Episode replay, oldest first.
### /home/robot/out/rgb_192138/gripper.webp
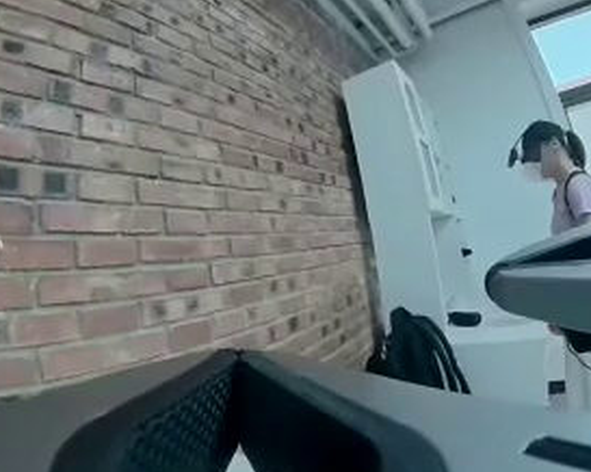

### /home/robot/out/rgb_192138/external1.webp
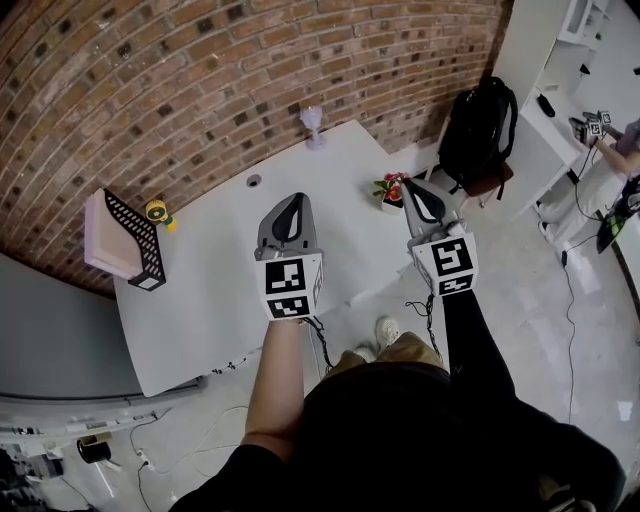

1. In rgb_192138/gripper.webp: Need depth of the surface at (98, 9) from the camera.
51.8 centimeters
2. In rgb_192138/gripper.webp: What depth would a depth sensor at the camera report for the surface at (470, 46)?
210.9 centimeters
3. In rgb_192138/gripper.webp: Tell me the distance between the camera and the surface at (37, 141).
42.4 centimeters
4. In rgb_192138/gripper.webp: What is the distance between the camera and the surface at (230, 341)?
74.4 centimeters
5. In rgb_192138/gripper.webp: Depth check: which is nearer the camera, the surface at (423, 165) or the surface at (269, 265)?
The surface at (269, 265)
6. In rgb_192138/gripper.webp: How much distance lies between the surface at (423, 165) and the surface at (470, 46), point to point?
160.9 centimeters
